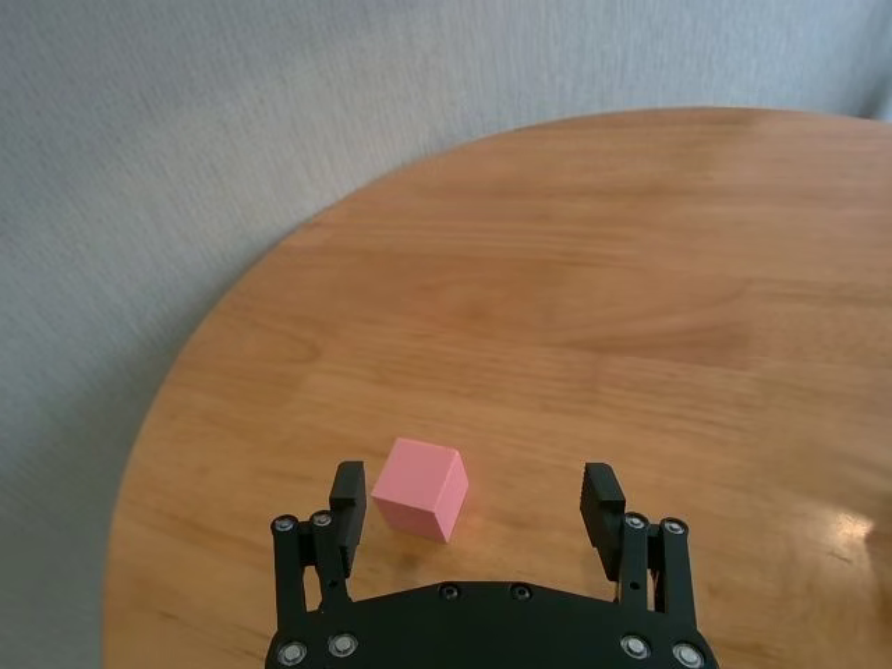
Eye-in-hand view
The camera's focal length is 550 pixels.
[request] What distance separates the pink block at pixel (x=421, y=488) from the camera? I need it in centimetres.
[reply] About 22.9 centimetres.
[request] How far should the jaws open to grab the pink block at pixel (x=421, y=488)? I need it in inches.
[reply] About 1.6 inches, judging by the image.
